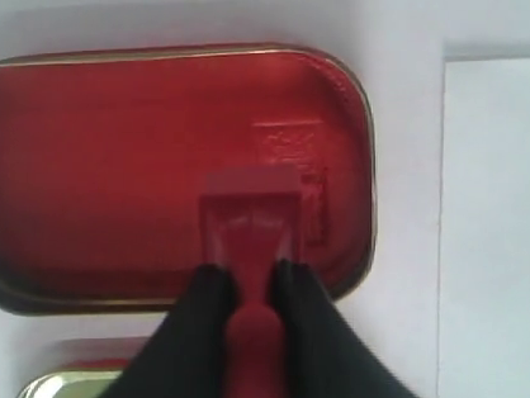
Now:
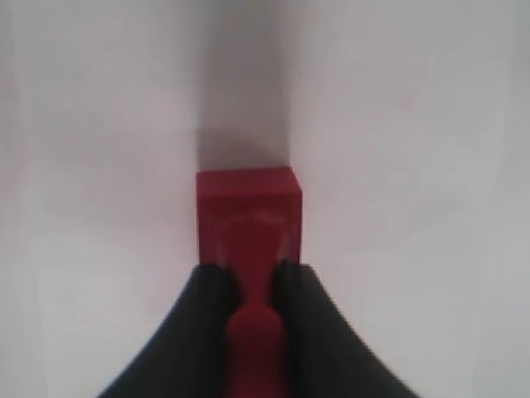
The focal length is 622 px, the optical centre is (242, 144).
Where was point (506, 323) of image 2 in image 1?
out of view
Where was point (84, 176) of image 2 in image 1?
[492, 285]
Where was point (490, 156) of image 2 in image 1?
out of view
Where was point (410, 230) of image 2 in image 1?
out of view
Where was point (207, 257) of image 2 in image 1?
on the gripper
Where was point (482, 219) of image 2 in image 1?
out of view
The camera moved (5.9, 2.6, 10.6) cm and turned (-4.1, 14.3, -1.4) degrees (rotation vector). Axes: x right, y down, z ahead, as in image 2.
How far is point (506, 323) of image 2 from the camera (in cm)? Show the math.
In image 1: out of view, so can't triangulate
Estimated depth ≈ 14.4 cm
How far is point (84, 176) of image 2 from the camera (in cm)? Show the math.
In image 1: (492, 285)
Lens distortion: small
With the camera's turn undone = (492, 285) rotated by (4.1, -14.3, 1.4) degrees = (320, 235)
Disparity in x = 320 - 84 = 236 px
Pixels from centre = 320 - 242 = 78 px
Depth = (focal length * move right - pixels from centre * move ahead) / disparity = (622 * 5.9 - 78 * 10.6) / 236 = (3669.8 - 826.8) / 236 = 2843 / 236 = 12.0 cm
